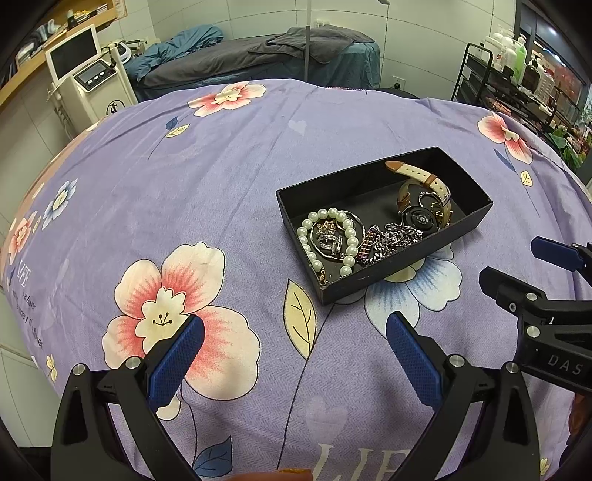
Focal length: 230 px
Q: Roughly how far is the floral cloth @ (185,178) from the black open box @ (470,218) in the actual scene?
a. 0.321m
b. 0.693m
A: a.
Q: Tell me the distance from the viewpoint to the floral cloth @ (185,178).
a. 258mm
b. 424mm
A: a.
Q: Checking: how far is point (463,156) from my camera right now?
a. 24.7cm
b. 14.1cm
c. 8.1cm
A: a.
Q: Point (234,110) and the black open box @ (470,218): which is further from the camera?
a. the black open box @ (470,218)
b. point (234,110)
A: b.
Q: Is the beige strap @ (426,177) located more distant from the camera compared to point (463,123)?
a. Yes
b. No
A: b.
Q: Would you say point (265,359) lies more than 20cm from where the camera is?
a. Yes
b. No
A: b.
